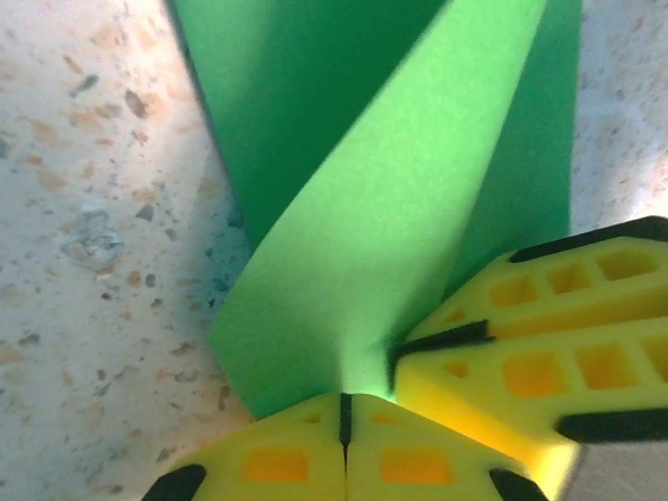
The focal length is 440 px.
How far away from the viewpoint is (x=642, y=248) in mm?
96

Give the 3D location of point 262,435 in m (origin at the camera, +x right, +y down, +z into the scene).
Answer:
(-0.012, 0.030, 0.072)

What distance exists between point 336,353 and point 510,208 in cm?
5.9

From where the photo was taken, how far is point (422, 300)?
0.329ft

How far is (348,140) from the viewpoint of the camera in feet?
0.239

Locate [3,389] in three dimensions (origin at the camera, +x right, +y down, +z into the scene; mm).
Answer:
(-46, 19, 61)

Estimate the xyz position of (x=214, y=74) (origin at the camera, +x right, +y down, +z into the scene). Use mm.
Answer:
(-17, -25, 64)

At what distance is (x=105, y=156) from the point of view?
0.195 feet

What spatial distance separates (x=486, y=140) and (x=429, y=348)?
0.045 metres

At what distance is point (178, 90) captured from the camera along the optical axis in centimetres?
6.2

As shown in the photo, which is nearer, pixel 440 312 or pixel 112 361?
pixel 112 361

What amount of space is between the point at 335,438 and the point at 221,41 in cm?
6.2

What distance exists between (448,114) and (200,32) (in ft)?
0.140

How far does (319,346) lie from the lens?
85mm

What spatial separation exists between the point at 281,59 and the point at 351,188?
0.023 m

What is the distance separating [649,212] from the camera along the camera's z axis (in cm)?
16.9

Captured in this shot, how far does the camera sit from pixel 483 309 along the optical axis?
10.0 cm

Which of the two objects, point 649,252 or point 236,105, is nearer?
point 236,105

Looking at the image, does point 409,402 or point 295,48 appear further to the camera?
point 409,402

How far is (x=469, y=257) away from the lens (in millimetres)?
109

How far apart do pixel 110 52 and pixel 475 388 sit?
78 mm
